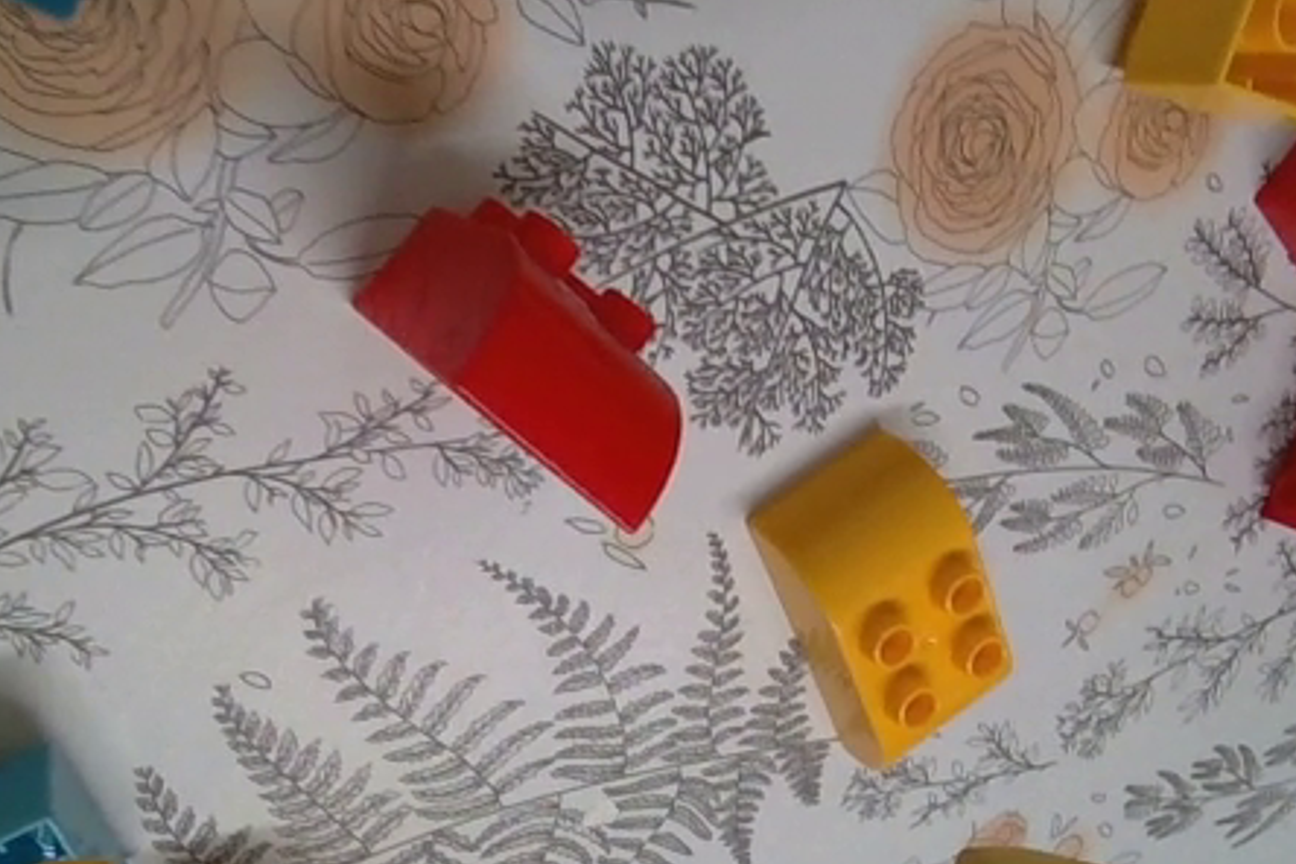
Exchanging the yellow brick at (885, 591) with the curved red brick at (521, 357), does the curved red brick at (521, 357) travel toward the image's right or left side?
=> Right
In the camera image, the yellow brick at (885, 591) is present on which side of the curved red brick at (521, 357): left or right?
=> Right
Turn the image a quarter turn anticlockwise: which of the curved red brick at (521, 357) or the yellow brick at (885, 591) is then nearer the right-hand edge?
=> The yellow brick
Applying a synthetic depth-of-field filter focused right near the lens, which would lose less detail, the yellow brick at (885, 591) or the curved red brick at (521, 357)?
=> The curved red brick
